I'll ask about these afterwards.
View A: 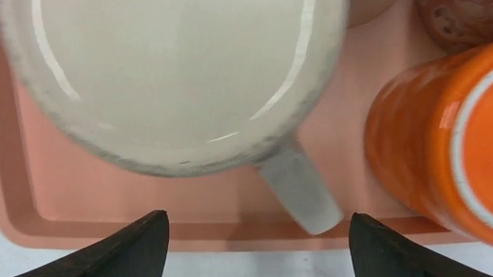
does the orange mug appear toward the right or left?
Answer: Right.
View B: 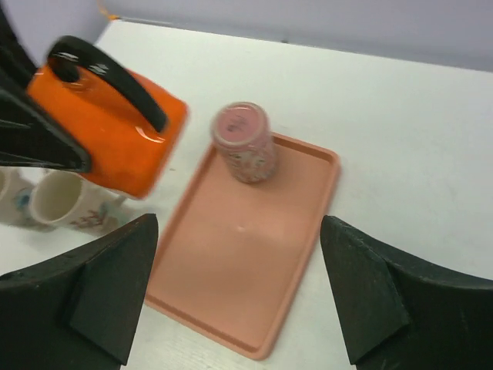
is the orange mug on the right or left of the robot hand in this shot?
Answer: Left.
